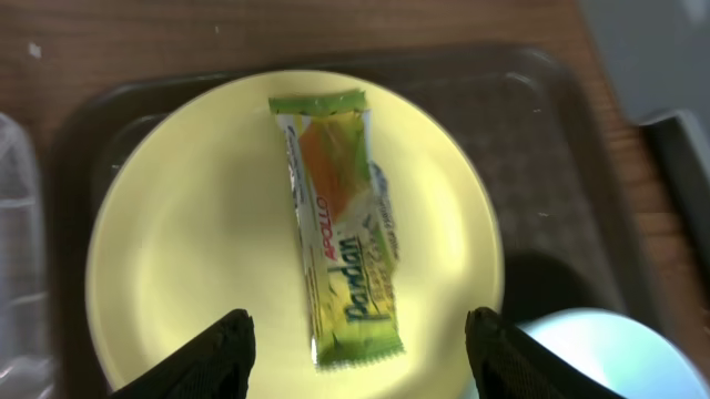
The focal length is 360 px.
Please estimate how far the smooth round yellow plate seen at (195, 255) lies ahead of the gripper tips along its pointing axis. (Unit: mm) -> 72 mm
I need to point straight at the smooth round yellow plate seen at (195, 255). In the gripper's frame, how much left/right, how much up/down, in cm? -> Left: 7.7 cm / down: 2.7 cm
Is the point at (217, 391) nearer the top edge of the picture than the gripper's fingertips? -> No
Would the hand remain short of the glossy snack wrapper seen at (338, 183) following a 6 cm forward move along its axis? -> Yes
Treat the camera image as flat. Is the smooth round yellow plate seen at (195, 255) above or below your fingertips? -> Above
